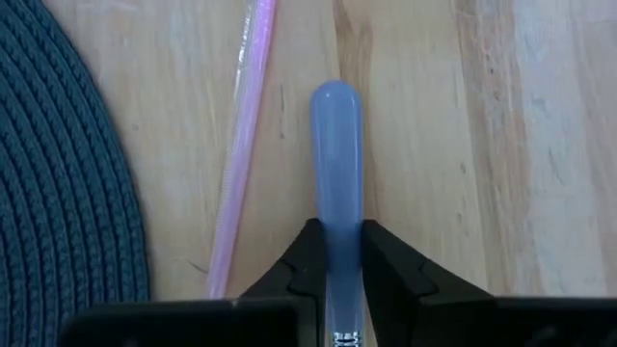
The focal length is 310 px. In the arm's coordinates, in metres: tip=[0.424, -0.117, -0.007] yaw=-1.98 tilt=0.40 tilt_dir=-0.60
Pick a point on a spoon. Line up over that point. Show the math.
Spoon: at (336, 153)
Spot straight below the gripper: (340, 231)
Error right in the picture ~ -0.004 m
Error up in the picture ~ 0.024 m
Picture right, in the arm's axes = (cos(yaw), sin(yaw)) = (cos(-1.98), sin(-1.98)) = (-0.398, -0.917)
Picture up, in the arm's axes = (-sin(yaw), cos(yaw)) = (0.917, -0.398)
Move = error right * picture right + error up * picture up = -0.004 * (-0.398, -0.917) + 0.024 * (0.917, -0.398) = (0.024, -0.006) m
New position = tip + move = (0.424, -0.117) + (0.024, -0.006) = (0.448, -0.123) m
Length of the move = sqrt(0.024**2 + (-0.006)**2) = 0.025 m
Lined up before the move (within 0.02 m)? 0.025 >= 0.02, so no
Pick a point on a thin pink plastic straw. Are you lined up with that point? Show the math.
Thin pink plastic straw: at (241, 153)
Spot straight below the gripper: (340, 231)
Error right in the picture ~ -0.033 m
Error up in the picture ~ 0.026 m
Picture right, in the arm's axes = (cos(yaw), sin(yaw)) = (cos(-1.98), sin(-1.98)) = (-0.398, -0.917)
Picture up, in the arm's axes = (-sin(yaw), cos(yaw)) = (0.917, -0.398)
Move = error right * picture right + error up * picture up = -0.033 * (-0.398, -0.917) + 0.026 * (0.917, -0.398) = (0.037, 0.020) m
New position = tip + move = (0.424, -0.117) + (0.037, 0.020) = (0.461, -0.097) m
Length of the move = sqrt(0.037**2 + 0.020**2) = 0.042 m
Lined up (within 0.02 m)? 0.042 >= 0.02, so no
